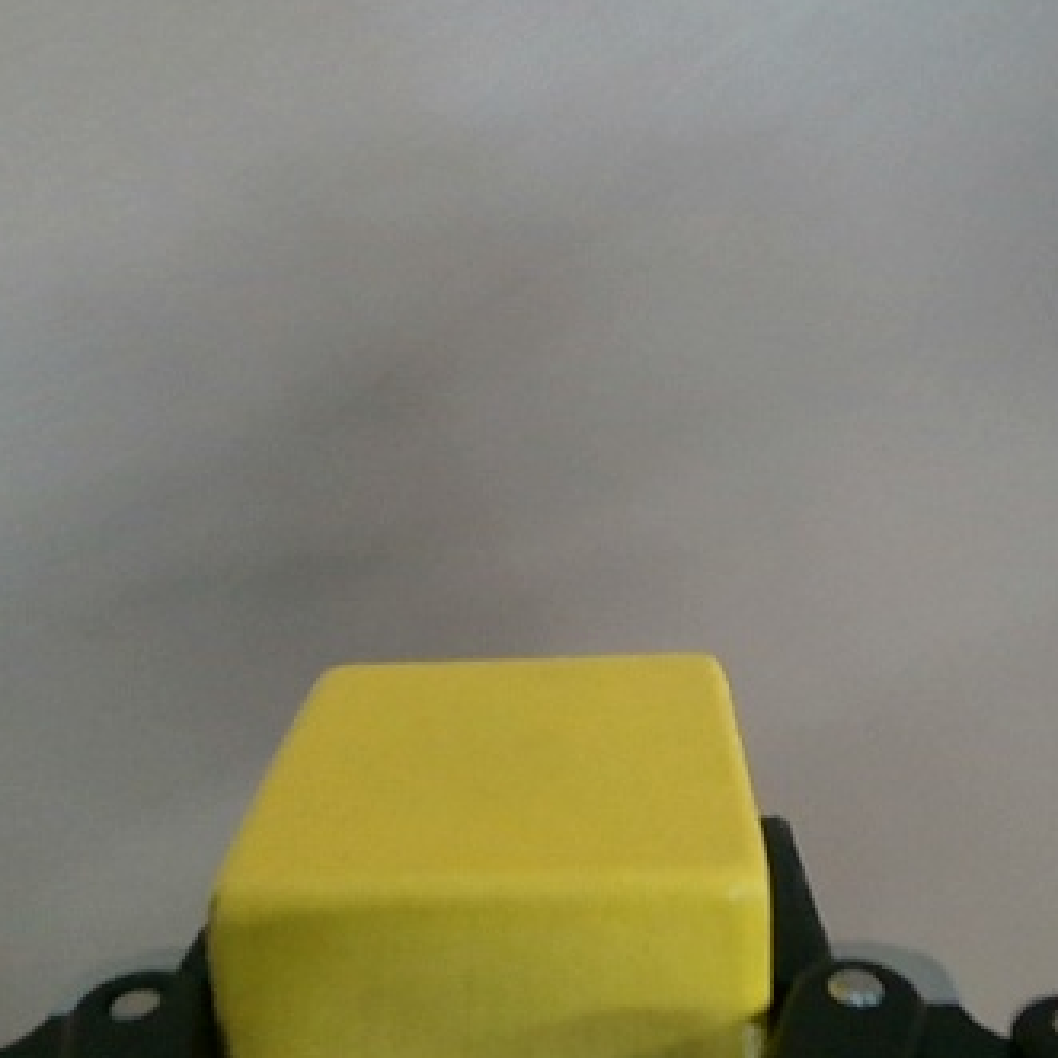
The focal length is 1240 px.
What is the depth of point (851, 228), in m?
0.330
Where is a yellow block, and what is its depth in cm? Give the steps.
Pixel: (490, 909)
Endpoints: (212, 922), (768, 922)
Size in the image = 768 − 212 = 556 px
Actual size ≈ 4.8 cm
Depth = focal length × actual size ÷ size in the image = 1240 × 4.8 ÷ 556 = 10.7 cm
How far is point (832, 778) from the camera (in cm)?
37.2
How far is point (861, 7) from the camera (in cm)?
31.5
